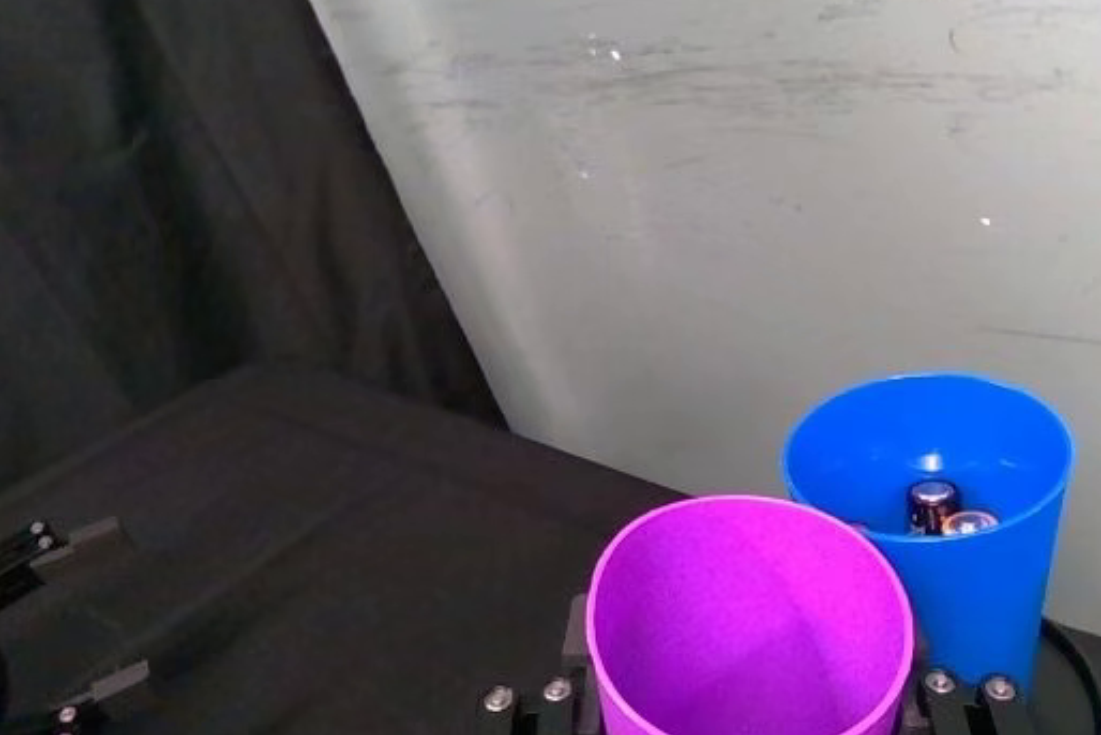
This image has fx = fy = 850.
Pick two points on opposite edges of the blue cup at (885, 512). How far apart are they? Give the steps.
True size ≈ 5.7 cm
Endpoints: (791, 495), (1054, 543)
Size in the image = √((1054 − 791)² + (543 − 495)²) = 267 px
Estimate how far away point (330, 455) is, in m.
0.613
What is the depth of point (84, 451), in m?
0.719
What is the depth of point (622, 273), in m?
0.891
